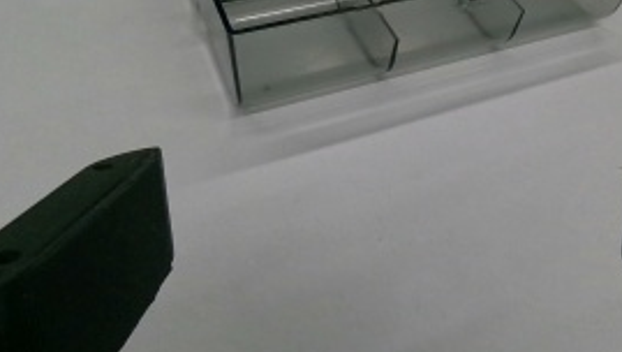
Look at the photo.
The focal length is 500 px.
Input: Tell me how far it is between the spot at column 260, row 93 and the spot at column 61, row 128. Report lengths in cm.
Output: 7.3 cm.
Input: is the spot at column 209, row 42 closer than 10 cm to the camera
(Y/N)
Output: N.
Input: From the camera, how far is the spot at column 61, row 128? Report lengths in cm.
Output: 19.1 cm.
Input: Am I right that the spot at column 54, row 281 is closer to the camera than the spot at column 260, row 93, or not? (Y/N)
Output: Y.
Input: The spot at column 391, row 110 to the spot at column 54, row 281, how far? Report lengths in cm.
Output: 15.2 cm.
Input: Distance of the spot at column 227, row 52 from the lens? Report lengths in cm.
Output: 17.0 cm.
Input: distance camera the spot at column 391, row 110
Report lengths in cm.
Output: 19.9 cm.
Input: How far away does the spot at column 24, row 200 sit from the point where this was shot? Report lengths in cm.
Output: 17.4 cm.
